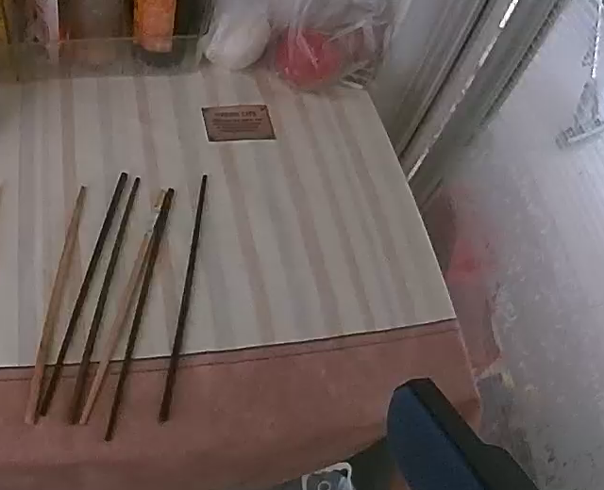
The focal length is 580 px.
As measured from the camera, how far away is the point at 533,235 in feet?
2.165

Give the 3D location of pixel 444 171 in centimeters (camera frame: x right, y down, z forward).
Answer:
(20.6, -10.0, 81.7)

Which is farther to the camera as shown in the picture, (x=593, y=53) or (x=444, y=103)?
(x=444, y=103)

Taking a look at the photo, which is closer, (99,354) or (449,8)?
(99,354)

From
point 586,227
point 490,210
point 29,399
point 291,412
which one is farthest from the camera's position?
point 490,210

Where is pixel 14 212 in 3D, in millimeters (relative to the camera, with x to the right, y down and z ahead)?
(-264, -29, 496)

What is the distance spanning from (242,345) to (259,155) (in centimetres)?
20.8

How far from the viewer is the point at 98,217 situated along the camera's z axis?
51.9 centimetres

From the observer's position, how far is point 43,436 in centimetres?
41.1

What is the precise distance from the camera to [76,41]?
22.14 inches

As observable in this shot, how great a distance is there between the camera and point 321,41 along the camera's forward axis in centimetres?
61.6

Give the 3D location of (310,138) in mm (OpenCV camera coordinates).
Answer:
(12, -115, 634)

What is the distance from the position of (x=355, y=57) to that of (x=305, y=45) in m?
0.079

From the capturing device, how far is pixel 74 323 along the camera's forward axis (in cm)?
46.2

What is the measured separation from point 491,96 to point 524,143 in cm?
7.7

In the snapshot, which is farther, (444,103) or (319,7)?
(444,103)

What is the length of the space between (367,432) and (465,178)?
0.399 m

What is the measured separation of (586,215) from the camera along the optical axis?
573 mm

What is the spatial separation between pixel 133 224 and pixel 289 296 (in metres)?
0.158

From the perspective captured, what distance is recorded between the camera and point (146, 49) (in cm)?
60.3

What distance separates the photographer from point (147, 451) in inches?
17.06

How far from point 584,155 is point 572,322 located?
0.182 m

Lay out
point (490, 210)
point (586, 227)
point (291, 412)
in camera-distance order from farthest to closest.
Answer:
point (490, 210)
point (586, 227)
point (291, 412)
